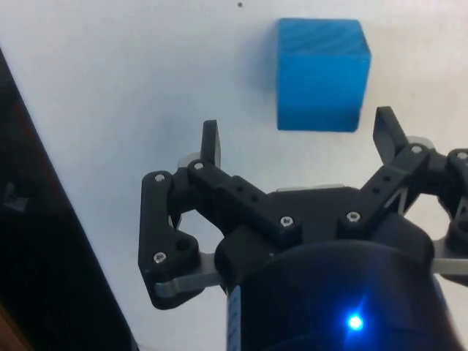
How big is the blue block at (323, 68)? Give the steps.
True size ≈ 6.7 cm
Endpoints: (322, 130), (325, 20)
Size in pixels = √((325 - 322)² + (130 - 20)²) = 110 px
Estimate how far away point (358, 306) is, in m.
0.10
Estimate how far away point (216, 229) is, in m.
0.41
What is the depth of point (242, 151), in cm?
34.8
